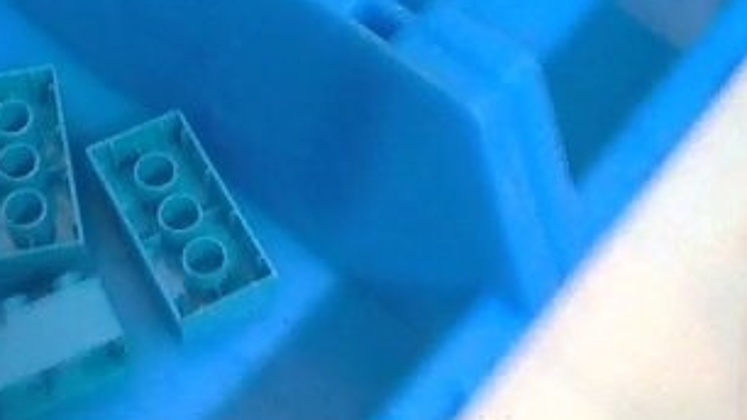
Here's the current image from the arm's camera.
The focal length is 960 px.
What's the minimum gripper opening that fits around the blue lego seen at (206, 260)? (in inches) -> Around 1.2 inches across.
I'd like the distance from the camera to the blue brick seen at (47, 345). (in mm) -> Roughly 253 millimetres from the viewpoint.
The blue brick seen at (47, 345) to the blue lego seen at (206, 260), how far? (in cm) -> About 5.4 centimetres.
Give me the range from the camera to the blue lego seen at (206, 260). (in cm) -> That's 28.2 centimetres.
